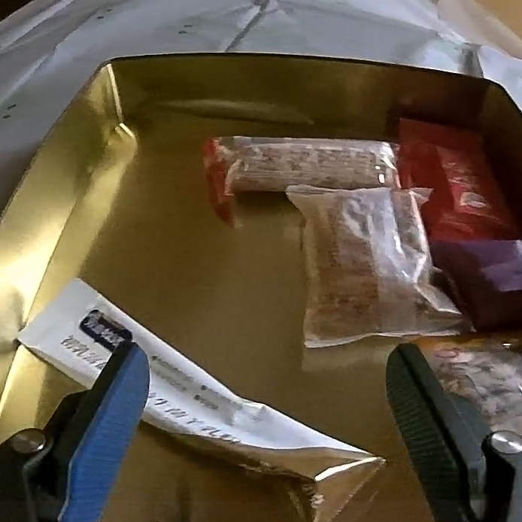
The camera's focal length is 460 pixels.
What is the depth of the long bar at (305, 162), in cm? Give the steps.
Physical size ~ 10.6 cm
Edge pixels: (208, 181), (391, 146)
Size in the image = sqrt((391 - 208)**2 + (181 - 146)**2) = 186 px
Depth = focal length * physical size / size in the image = 460 * 10.6 / 186 = 26.2 cm
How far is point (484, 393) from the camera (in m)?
0.154
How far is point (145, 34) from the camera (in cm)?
41.7
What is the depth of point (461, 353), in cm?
18.1
